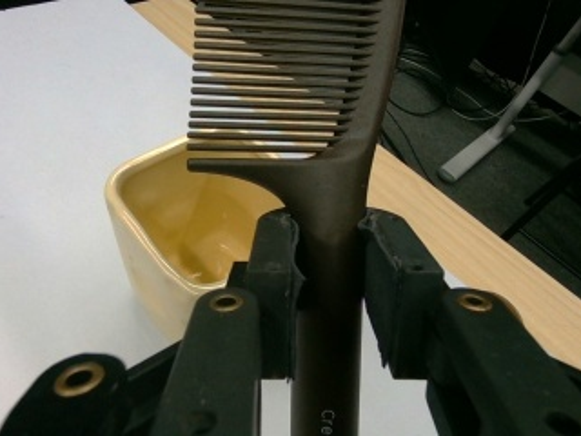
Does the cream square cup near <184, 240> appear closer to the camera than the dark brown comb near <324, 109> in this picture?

no

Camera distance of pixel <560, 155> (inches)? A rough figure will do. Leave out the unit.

61

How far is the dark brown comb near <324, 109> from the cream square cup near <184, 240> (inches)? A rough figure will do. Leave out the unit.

8

